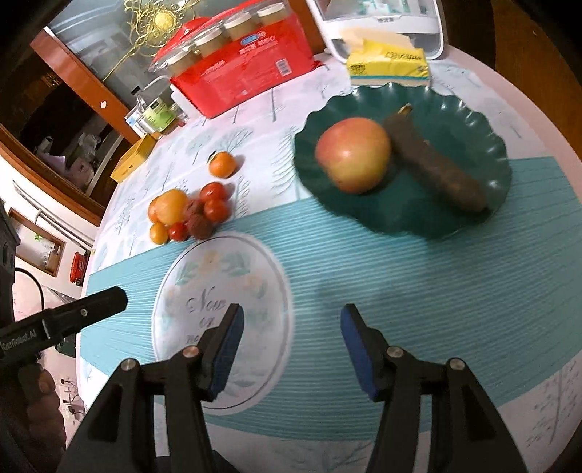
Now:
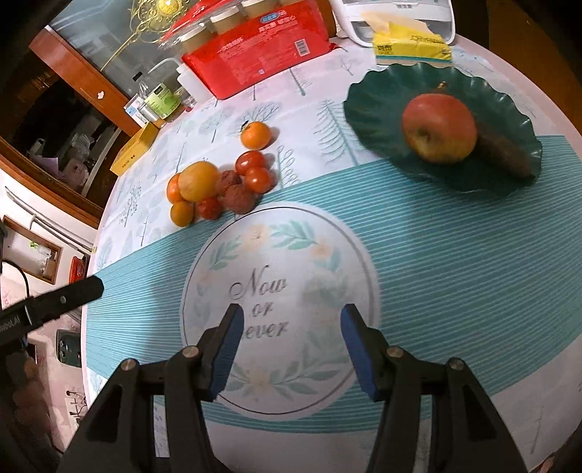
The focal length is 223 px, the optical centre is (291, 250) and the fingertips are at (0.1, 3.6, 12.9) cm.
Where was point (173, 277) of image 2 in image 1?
[149, 286]
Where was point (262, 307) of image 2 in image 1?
[207, 321]
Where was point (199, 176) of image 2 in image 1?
[170, 204]
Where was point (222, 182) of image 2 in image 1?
[188, 211]
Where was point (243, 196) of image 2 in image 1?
[202, 225]
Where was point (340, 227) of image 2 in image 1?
[272, 260]
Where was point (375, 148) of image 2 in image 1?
[309, 183]
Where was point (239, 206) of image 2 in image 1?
[199, 233]
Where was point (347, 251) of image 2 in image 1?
[273, 282]
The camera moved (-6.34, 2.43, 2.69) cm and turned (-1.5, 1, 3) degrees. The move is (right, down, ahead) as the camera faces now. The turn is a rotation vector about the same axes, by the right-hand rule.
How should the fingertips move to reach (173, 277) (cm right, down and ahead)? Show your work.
Match in image 1: (149, 286)
Lens distortion: too large to triangulate
Estimated depth ≈ 24.4 cm
Right of the camera ≈ -14.5 cm
Down from the camera ≈ 3.2 cm
Offset = (right, down, depth) − fingertips = (-14.5, 3.2, 24.4) − (0.1, 3.6, 12.9) = (-14.6, -0.4, 11.5) cm
Between the fingers? no
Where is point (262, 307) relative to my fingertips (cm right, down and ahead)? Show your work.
Match in image 1: (207, 321)
Lens distortion: too large to triangulate
Estimated depth ≈ 18.5 cm
Right of the camera = (x − centre x) × depth ÷ focal length = (262 − 291) × 18.5 ÷ 223 = -2.4 cm
Down from the camera = (y − centre y) × depth ÷ focal length = (307 − 250) × 18.5 ÷ 223 = 4.7 cm
Offset = (right, down, depth) − fingertips = (-2.4, 4.7, 18.5) − (0.1, 3.6, 12.9) = (-2.5, 1.1, 5.6) cm
Between the fingers? no
